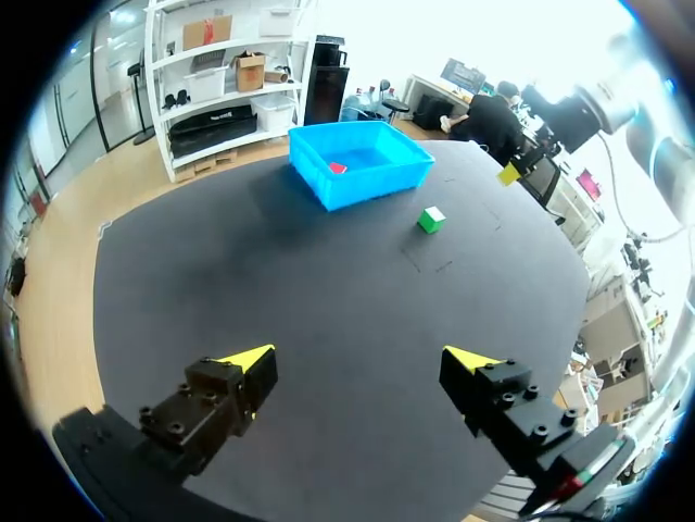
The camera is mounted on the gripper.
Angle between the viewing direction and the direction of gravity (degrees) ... 35 degrees
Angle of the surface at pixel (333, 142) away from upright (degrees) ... 6 degrees
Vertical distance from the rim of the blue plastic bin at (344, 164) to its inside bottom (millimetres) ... 66 mm
